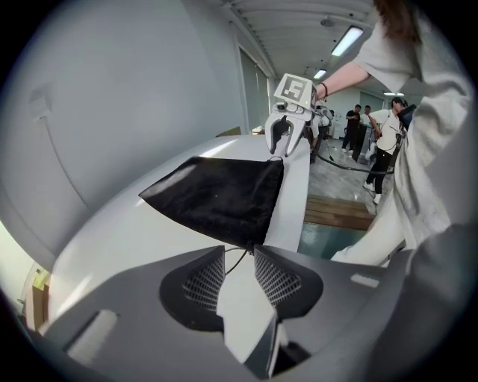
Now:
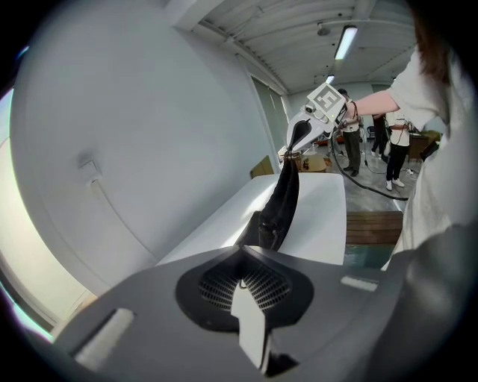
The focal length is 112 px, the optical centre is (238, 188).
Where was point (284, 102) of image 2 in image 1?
[269, 85]
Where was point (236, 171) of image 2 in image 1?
[198, 131]
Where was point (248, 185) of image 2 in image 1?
[206, 143]
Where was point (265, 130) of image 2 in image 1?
[241, 101]
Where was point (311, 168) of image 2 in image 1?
hidden
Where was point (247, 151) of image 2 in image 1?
[216, 115]
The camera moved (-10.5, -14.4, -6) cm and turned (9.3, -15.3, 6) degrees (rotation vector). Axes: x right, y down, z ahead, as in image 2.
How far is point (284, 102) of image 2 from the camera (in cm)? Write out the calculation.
Same point in image 1: (269, 85)
Lens distortion: too large to triangulate
Depth: about 384.0 cm
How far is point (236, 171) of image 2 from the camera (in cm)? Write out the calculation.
Same point in image 1: (198, 131)
Lens distortion: too large to triangulate
Depth: about 101.2 cm
